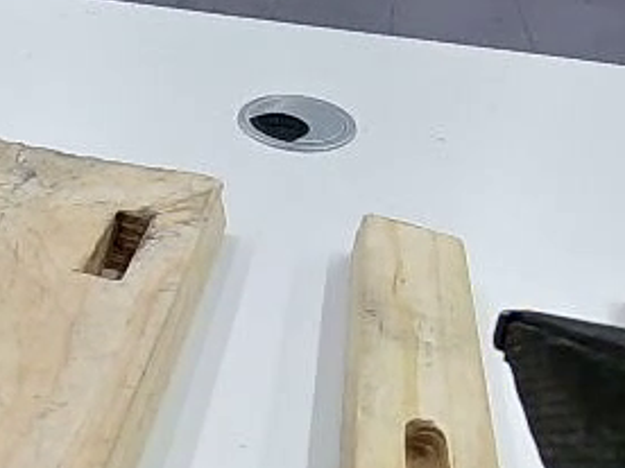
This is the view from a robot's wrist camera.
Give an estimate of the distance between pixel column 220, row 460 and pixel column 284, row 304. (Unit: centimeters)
Best guess: 7.0 centimeters.
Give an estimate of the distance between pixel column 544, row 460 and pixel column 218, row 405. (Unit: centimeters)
Best guess: 12.6 centimeters.
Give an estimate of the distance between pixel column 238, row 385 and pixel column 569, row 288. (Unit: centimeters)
Best guess: 13.5 centimeters.
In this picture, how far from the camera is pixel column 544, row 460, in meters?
Roughly 0.091 meters from the viewpoint.
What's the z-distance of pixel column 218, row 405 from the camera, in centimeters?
Estimated at 20.1 centimeters.
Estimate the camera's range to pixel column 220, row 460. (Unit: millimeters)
Roughly 186 millimeters from the viewpoint.
